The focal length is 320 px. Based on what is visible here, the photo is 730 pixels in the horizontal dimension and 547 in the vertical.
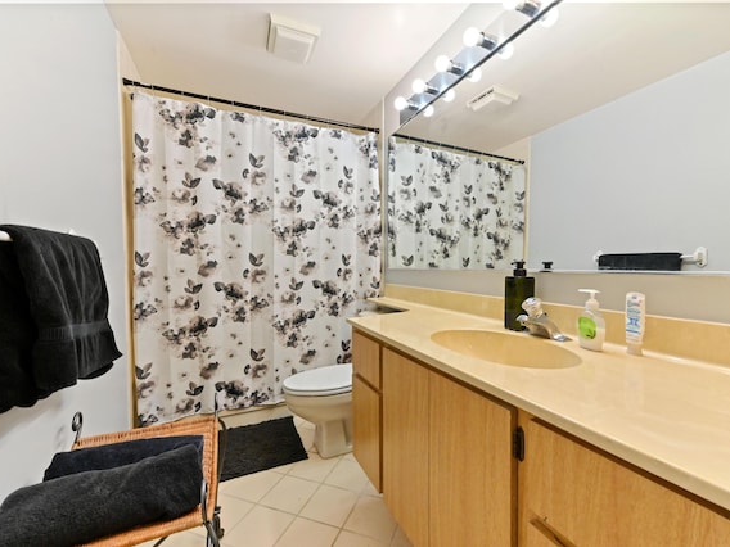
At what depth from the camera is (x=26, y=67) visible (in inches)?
36.1

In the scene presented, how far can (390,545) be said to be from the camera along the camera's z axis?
115 cm

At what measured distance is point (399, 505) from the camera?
102 cm

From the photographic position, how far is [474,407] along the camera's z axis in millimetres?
692

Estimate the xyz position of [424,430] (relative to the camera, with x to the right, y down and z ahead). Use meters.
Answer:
(0.17, 0.43, 0.87)

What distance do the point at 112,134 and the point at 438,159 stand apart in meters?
1.61

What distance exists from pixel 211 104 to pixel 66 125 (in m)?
1.24

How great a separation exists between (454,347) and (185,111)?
6.13 feet

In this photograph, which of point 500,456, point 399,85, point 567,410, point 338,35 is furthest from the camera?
point 399,85

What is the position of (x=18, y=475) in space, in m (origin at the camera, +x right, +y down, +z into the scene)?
(-0.83, 0.48, 0.81)

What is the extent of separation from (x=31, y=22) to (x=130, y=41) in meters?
0.93

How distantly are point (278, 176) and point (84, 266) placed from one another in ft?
4.04

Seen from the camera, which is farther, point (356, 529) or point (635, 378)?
point (356, 529)

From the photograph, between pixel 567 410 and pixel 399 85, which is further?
pixel 399 85

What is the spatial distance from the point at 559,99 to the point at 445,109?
2.22ft

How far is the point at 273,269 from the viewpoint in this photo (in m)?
2.05

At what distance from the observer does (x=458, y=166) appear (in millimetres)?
1643

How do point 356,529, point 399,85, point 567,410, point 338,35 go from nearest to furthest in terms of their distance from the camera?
point 567,410, point 356,529, point 338,35, point 399,85

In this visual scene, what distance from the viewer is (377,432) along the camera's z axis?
1155mm

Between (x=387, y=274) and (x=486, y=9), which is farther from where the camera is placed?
(x=387, y=274)

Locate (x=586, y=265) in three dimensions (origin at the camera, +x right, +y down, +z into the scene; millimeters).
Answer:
(710, -27, 995)

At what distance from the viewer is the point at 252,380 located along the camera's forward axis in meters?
2.02

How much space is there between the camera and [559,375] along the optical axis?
687 mm
